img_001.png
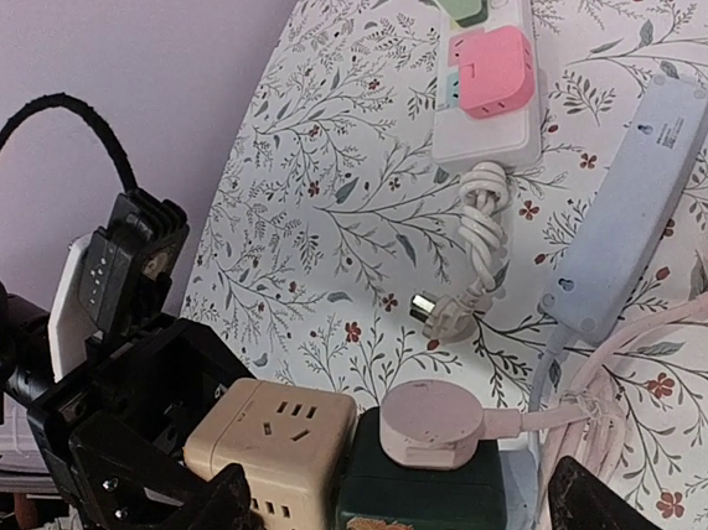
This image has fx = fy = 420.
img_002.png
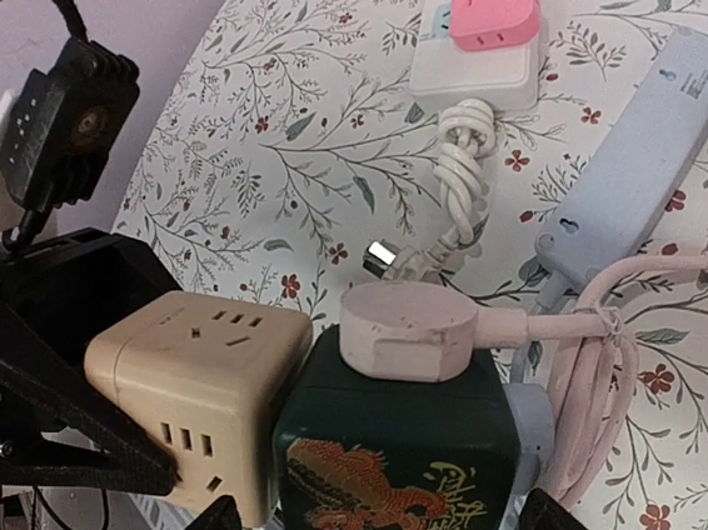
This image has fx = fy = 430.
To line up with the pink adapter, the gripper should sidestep right.
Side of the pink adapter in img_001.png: right.
